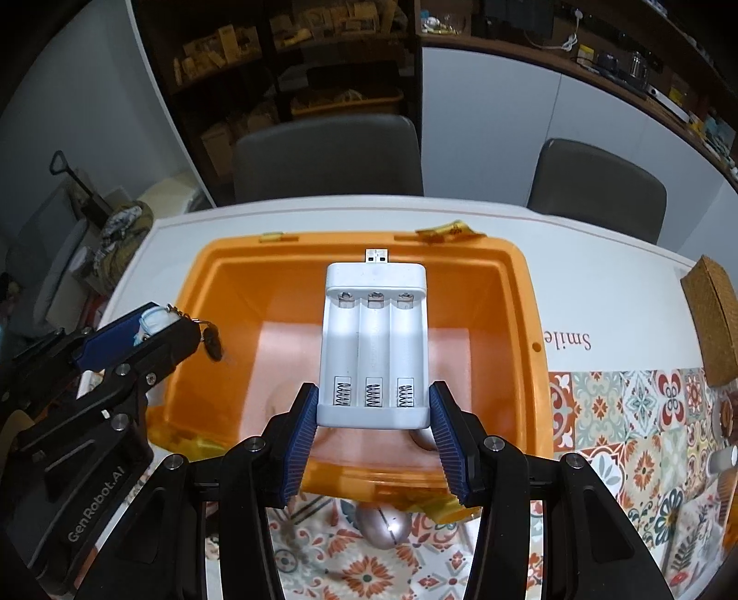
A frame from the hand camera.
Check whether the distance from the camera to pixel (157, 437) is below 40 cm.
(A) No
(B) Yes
(B)

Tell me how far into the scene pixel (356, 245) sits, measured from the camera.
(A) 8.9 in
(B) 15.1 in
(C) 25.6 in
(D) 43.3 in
(A)

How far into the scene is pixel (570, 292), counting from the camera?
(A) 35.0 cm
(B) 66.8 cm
(A)

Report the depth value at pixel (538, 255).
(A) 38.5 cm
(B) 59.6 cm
(A)

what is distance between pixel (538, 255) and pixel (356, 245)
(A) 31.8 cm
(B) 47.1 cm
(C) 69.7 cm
(A)

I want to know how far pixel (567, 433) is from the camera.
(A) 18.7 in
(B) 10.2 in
(B)

